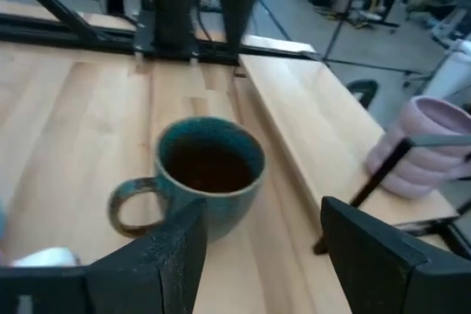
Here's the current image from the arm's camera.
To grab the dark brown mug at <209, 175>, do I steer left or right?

left

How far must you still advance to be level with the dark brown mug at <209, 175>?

Roughly 0.187 m ahead of the tips.

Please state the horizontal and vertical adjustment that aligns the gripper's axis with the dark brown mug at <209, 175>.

Shift 0.045 m left and 0.070 m down.

